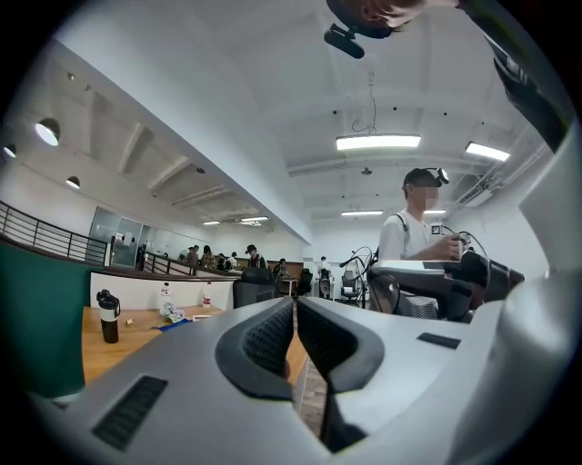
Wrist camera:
**Is the spot at pixel (375,274) nearer the camera than the spot at pixel (314,145) is? True or false?**
True

**Can you measure the spot at pixel (176,175) to the spot at pixel (375,274) in metres? Leave out the unit.**
5.00

**Where along the depth axis is the spot at pixel (206,165), counting from the camera in metres? Leave out the unit.**
1.25

**From where the camera is, is the spot at pixel (383,204) the more distant one compared to the spot at pixel (206,211)? True or false?**
False

**Does the spot at pixel (254,238) or the spot at pixel (176,175) sit farther from the camera?**
spot at pixel (254,238)

